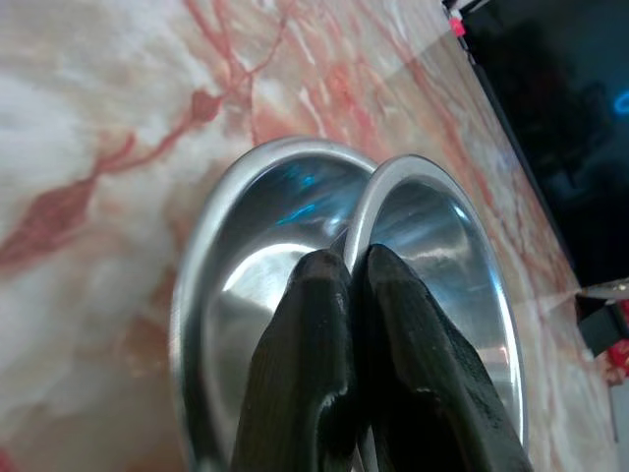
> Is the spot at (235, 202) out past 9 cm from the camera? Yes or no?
Yes
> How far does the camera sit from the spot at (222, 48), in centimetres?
Its depth is about 21.5 cm.
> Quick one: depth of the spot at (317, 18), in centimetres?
Its depth is about 31.7 cm.
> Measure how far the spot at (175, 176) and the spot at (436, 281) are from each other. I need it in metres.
About 0.119 m, straight-line.
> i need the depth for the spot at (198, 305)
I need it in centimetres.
Maybe 12.4 cm.
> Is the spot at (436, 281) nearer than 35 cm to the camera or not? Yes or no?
Yes
